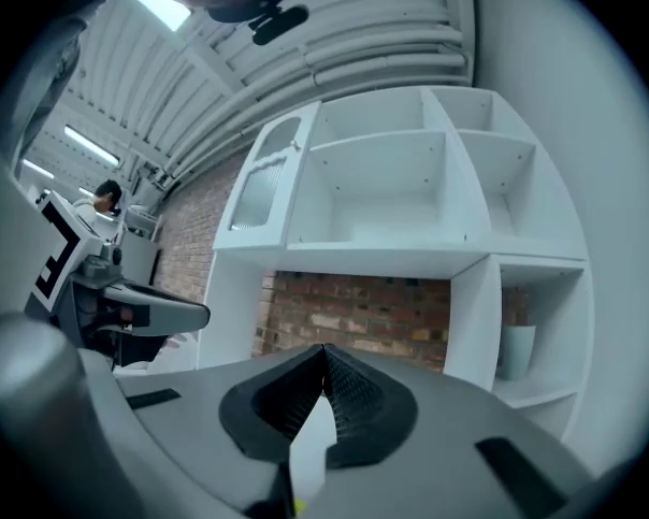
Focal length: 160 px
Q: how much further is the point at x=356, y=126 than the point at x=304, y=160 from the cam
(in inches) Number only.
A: 6.1
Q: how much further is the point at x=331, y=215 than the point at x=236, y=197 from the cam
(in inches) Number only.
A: 4.9
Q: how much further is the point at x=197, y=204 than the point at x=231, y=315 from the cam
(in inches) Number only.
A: 35.3
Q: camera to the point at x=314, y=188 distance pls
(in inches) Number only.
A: 19.1
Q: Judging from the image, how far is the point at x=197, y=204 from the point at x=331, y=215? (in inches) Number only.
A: 64.4
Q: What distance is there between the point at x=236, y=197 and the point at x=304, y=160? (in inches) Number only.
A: 10.1
